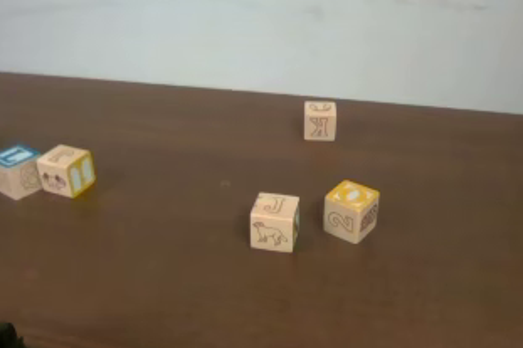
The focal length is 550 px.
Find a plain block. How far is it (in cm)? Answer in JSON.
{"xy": [273, 222], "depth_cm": 37.8}
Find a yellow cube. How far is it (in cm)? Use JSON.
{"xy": [352, 209], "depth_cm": 38.9}
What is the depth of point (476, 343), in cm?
31.9
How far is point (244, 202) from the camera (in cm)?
44.6
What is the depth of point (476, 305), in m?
0.35
